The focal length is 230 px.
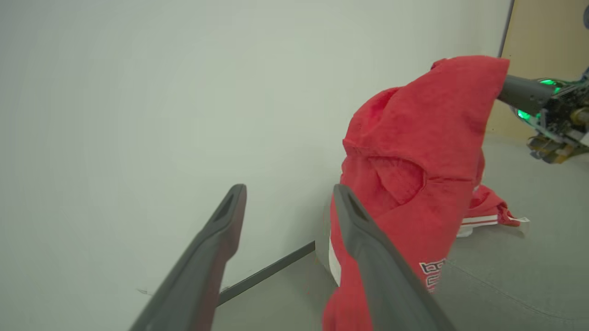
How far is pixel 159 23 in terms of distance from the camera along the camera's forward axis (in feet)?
1.250

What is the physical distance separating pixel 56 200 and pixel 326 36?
2.221 ft

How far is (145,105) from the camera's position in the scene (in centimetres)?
41.0

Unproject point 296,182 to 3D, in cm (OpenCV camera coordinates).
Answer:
(0.5, 6.8, 69.4)

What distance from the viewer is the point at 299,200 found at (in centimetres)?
72.9

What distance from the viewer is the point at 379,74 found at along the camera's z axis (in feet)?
2.507

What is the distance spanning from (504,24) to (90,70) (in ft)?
6.201

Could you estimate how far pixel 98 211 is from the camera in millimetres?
413

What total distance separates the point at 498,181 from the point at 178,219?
0.815m

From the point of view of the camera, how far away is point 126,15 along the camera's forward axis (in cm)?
35.1

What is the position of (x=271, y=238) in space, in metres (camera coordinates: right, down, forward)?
(-0.072, 0.248, 0.710)

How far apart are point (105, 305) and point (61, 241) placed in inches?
7.39

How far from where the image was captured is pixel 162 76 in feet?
1.346

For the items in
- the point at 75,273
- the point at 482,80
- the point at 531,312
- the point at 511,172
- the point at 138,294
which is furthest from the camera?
the point at 511,172

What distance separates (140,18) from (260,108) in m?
0.281

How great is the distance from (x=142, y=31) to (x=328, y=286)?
80.4cm

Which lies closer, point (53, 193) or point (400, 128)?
point (400, 128)

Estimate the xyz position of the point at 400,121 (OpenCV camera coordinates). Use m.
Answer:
(0.094, -0.034, 0.198)

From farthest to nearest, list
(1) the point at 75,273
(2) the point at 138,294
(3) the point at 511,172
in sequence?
(3) the point at 511,172 → (2) the point at 138,294 → (1) the point at 75,273

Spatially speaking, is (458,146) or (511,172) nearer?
(458,146)

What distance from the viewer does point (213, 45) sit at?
44.4 centimetres

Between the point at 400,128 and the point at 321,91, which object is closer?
the point at 400,128

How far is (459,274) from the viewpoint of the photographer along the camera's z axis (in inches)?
14.84
